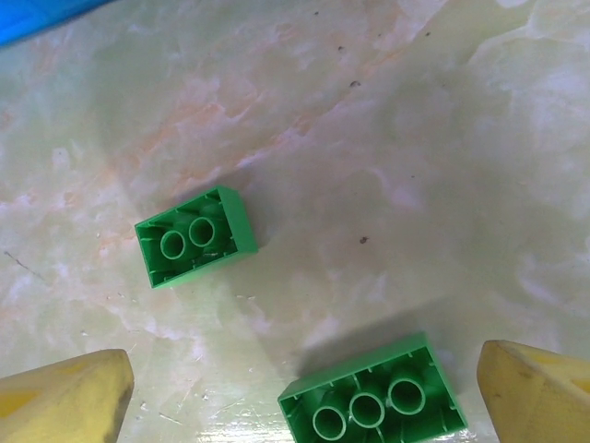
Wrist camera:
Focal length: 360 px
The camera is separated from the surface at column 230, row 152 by 18.2 centimetres.
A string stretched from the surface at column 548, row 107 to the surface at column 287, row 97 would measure 11.1 centimetres.
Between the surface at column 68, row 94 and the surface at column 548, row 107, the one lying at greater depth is the surface at column 68, row 94.
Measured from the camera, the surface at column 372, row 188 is 16.0 centimetres away.
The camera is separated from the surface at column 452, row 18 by 15.4 centimetres.
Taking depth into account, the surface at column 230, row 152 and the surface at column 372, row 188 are 7.4 centimetres apart.
